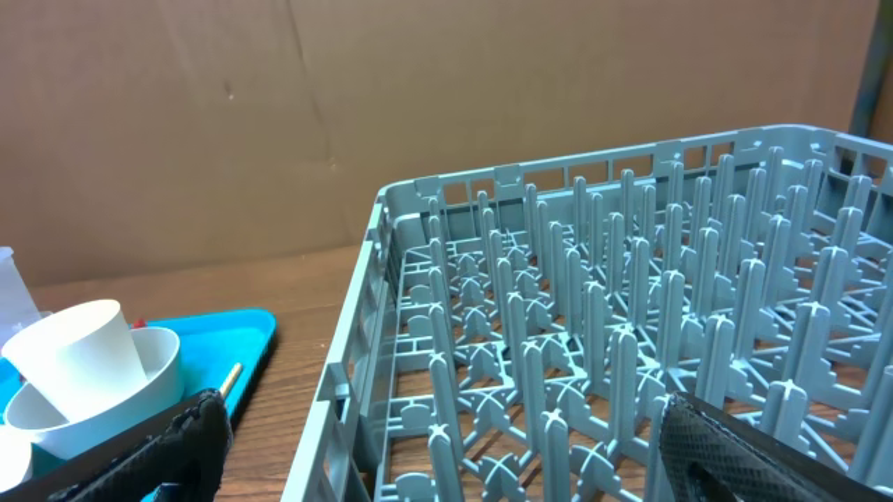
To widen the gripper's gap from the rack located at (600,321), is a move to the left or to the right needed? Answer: Left
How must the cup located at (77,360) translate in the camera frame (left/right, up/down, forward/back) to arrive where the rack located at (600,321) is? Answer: 37.9 cm to the right / 3.2 cm up / 1.8 cm back
